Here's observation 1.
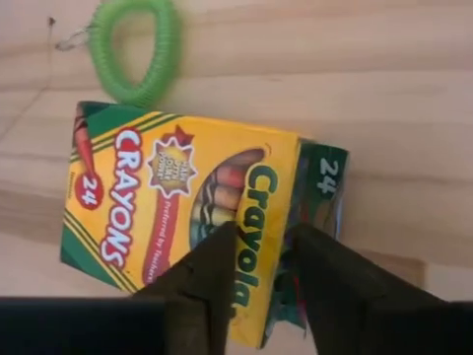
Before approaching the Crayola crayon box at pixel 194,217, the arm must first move 2.6 centimeters left and 0.8 centimeters up.
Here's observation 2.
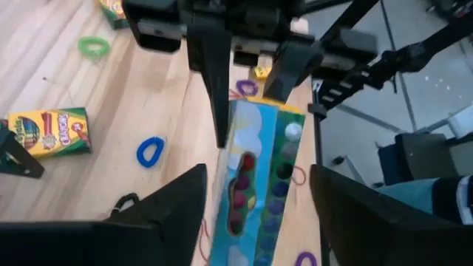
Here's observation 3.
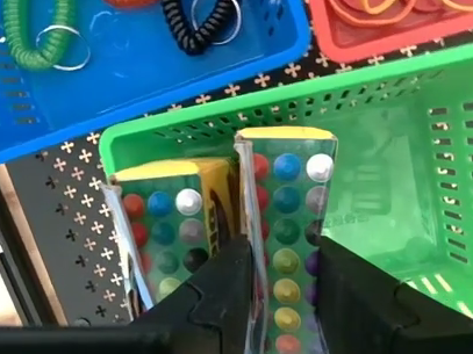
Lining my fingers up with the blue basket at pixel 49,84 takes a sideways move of 11.6 centimeters left.
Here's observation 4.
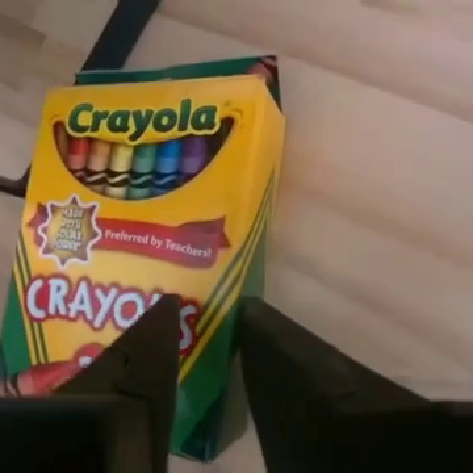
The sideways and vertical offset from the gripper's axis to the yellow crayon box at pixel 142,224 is 2.0 centimeters left and 1.9 centimeters up.
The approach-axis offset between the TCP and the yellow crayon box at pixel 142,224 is 1.3 centimeters.
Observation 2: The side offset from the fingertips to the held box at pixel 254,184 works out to 0.3 centimeters left.
